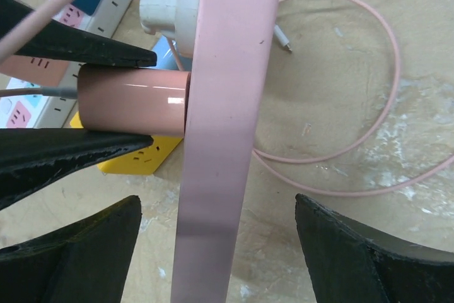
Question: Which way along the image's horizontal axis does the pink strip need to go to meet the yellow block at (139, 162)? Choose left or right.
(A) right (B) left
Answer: B

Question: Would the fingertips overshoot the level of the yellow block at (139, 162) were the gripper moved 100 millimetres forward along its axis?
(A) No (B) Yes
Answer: B

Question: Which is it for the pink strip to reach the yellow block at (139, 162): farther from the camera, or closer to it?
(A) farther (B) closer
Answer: A

